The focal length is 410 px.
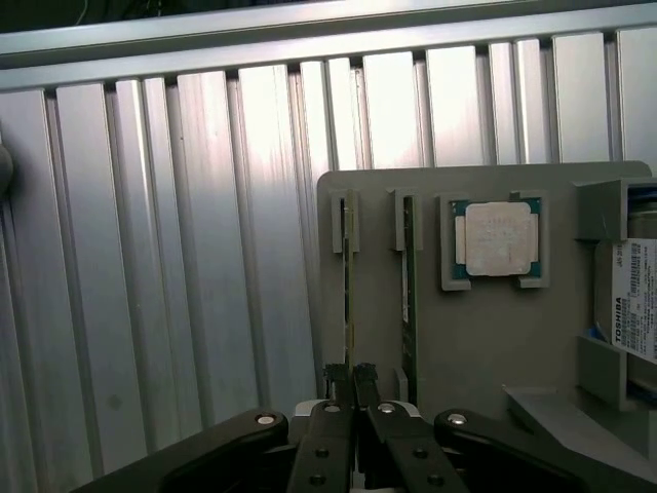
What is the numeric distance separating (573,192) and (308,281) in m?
0.174

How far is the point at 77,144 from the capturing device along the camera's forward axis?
0.262 m

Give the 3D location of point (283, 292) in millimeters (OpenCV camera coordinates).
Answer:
(-28, 26, 263)

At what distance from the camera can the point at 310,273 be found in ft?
0.860

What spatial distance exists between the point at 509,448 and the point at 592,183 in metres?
0.207

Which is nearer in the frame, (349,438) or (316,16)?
(349,438)

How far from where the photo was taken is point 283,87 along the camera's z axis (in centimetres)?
25.9

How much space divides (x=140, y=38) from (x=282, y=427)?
263mm

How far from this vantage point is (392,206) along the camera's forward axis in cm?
24.4

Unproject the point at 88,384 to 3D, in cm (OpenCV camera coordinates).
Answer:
(-16.1, 9.0, 27.0)

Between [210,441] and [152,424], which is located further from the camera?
[152,424]

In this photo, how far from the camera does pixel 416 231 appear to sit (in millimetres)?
226

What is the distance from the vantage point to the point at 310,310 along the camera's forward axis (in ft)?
0.863

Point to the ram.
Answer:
[348, 298]

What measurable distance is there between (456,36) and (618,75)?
0.105 m

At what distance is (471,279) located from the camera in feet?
0.817

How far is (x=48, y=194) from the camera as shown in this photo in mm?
264
